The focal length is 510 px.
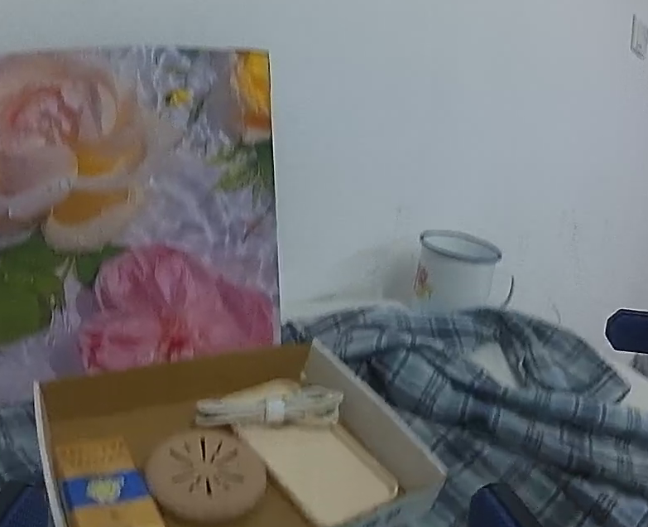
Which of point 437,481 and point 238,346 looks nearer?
point 437,481

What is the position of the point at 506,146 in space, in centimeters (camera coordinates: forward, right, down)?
(76.2, 29.1, -19.1)

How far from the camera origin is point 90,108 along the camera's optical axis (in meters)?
0.378

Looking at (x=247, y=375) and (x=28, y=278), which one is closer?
(x=28, y=278)

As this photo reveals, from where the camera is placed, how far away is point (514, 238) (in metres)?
0.846

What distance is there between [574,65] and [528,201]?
284 mm

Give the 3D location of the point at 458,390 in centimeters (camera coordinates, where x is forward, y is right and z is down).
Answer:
(44.5, 12.6, 11.2)

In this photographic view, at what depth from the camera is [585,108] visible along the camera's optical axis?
2.840 feet

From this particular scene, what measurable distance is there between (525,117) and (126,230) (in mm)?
654

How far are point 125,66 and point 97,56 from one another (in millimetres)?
26

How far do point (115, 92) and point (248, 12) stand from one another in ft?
0.581

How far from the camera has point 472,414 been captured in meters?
0.415

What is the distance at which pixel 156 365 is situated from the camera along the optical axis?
1.210 ft

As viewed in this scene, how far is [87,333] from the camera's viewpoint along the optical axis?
38.7 centimetres

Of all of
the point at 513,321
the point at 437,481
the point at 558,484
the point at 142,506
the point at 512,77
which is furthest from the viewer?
the point at 512,77

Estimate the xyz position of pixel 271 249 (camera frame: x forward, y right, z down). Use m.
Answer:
(0.471, -0.048, -0.013)

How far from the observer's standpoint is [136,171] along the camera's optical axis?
403 mm

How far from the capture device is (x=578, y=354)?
21.12 inches

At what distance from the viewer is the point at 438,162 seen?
2.273 feet

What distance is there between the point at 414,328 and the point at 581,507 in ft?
0.848

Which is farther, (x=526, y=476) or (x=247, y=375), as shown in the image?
(x=247, y=375)

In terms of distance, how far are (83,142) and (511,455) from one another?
1.424ft

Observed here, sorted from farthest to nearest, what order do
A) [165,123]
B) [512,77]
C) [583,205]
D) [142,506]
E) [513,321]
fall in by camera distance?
[583,205] → [512,77] → [513,321] → [165,123] → [142,506]
